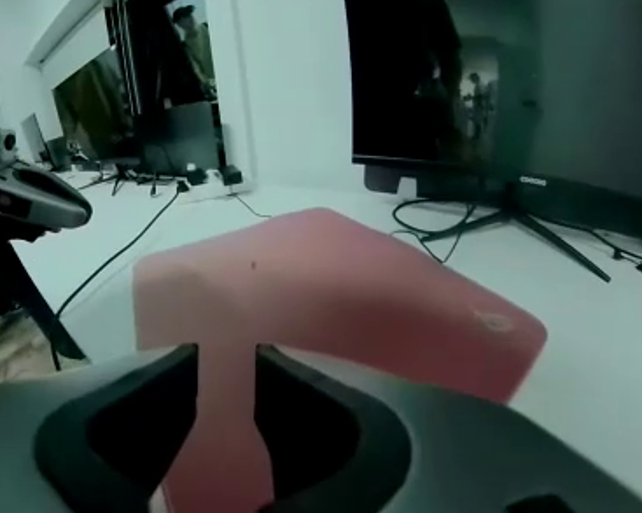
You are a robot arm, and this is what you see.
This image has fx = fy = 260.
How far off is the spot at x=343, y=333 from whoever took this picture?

about 289 millimetres

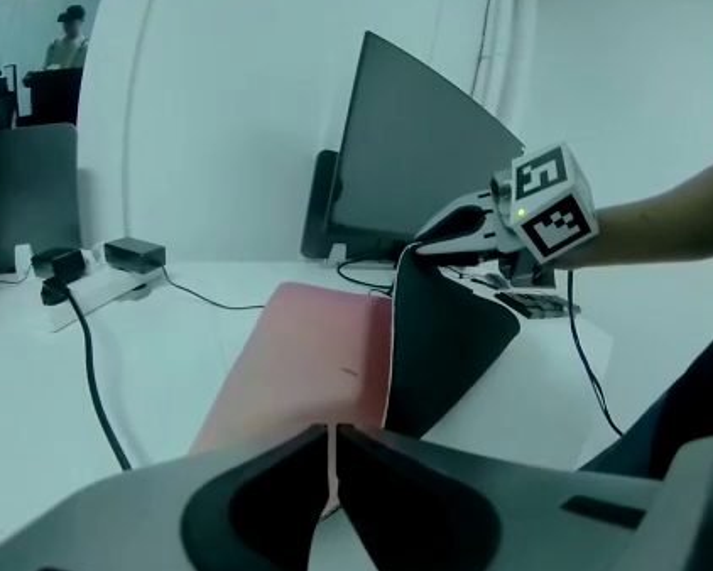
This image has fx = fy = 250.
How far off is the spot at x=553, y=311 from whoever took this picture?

about 703 millimetres

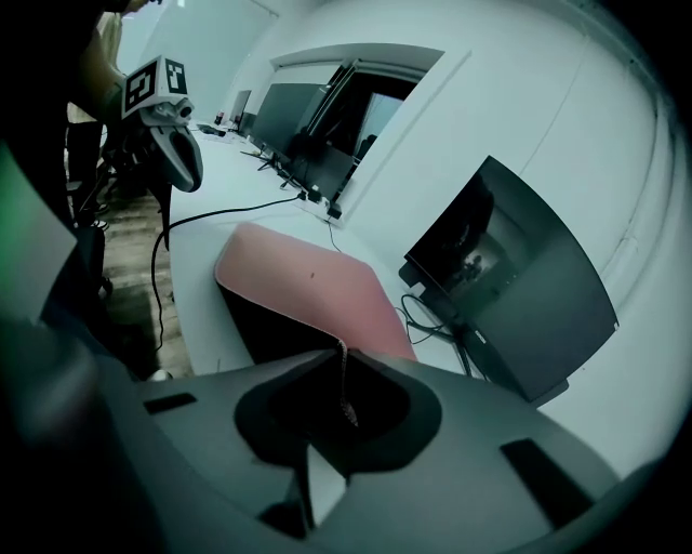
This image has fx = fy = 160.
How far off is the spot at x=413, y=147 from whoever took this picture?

about 567 millimetres

